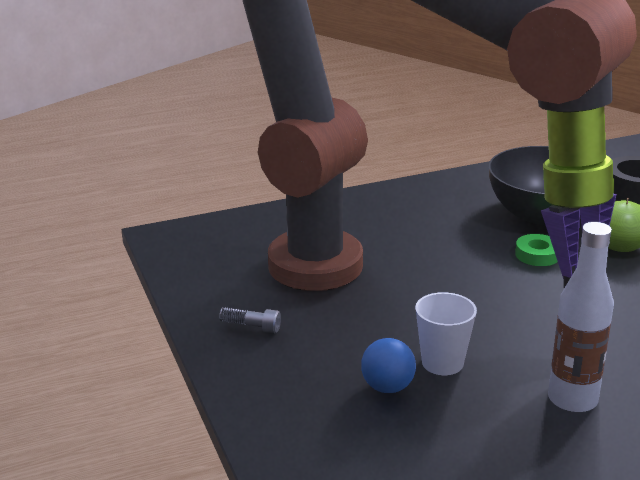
25 millimeters: is the bottle wider than that? (yes/no)
Answer:
yes
Compare the depth of the roll of tape seen at column 535, row 250 and the cup; which is closer to the camera? Reply in plain English.
Answer:
It's the cup.
Before I do anything, I need to know how wide the ball is. Reply in plain English.
Answer:
Roughly 65 millimeters.
Width of the cup please. Reply in plain English.
Answer:
64 millimeters or so.
How much length does the cup have? Reply in plain English.
Answer:
Approximately 102 millimeters.
Tell me how far into the scene the bottle sits, measured from the camera. Reply in plain English.
Answer:
The camera is 1074 millimeters from the bottle.
